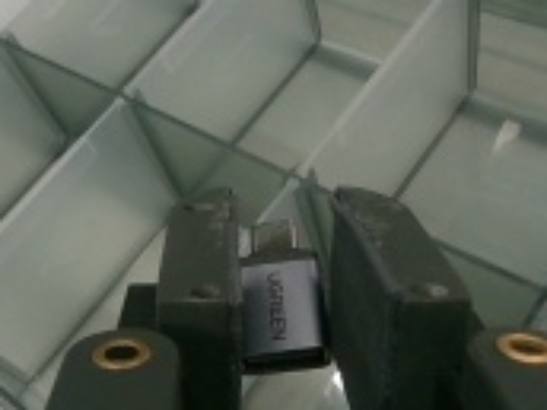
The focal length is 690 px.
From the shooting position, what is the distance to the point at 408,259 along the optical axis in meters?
0.08

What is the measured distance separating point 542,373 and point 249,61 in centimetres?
13.4

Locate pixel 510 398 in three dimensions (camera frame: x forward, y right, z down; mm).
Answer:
(65, 22, 18)

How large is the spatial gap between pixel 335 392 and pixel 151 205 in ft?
0.22

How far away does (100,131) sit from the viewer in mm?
152

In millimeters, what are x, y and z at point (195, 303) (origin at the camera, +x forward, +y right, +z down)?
(75, -9, 11)

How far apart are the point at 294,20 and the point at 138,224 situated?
0.07 m

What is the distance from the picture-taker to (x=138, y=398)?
0.06 meters

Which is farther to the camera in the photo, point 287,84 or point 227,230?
point 287,84

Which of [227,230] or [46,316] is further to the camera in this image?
[46,316]

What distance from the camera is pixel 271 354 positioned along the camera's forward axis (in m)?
0.09

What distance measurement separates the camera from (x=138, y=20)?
0.701 ft

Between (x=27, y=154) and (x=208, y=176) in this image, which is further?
(x=27, y=154)

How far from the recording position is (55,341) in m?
0.17

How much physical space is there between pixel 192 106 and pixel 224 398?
0.361 feet

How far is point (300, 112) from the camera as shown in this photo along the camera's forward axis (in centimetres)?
19.7

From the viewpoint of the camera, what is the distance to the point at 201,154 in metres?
0.15

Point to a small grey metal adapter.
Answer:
(284,316)
